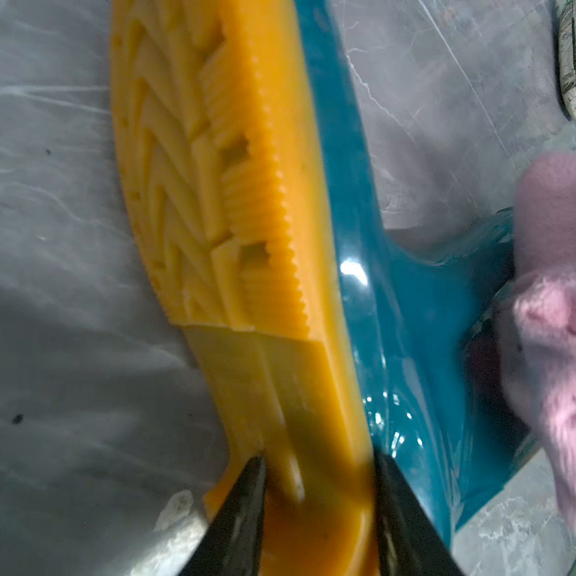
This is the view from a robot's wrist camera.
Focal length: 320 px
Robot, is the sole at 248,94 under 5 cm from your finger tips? no
